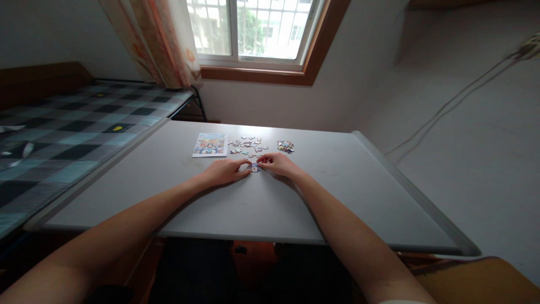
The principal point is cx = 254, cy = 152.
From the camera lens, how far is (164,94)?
957 mm

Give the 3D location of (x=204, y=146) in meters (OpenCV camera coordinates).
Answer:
(-0.169, -0.026, 0.449)

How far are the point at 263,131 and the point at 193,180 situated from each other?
1.171 ft

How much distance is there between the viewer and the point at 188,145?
44.3 centimetres

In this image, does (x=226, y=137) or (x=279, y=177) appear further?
(x=226, y=137)

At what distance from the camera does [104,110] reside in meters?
0.79

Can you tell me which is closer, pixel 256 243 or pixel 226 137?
pixel 226 137

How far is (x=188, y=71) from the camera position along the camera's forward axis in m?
0.98

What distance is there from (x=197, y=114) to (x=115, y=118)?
0.56 metres

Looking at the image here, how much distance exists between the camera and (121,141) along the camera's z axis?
56.7 cm

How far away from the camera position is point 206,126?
0.55 metres

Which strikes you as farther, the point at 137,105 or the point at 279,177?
the point at 137,105

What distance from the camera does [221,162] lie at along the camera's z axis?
0.33m

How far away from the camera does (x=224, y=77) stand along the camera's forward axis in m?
1.07

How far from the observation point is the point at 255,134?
51.7cm

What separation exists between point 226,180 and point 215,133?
27.2 centimetres

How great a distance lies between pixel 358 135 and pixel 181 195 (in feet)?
2.15

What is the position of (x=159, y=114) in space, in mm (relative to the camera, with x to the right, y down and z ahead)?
(-562, -298, 793)

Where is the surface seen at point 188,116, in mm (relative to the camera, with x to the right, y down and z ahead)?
(-535, -378, 1083)

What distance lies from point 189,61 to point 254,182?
3.944 ft

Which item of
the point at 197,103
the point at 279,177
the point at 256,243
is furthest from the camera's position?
the point at 197,103

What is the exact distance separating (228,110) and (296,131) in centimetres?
99.7

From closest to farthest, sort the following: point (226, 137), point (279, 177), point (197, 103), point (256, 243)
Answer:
point (279, 177) < point (226, 137) < point (256, 243) < point (197, 103)
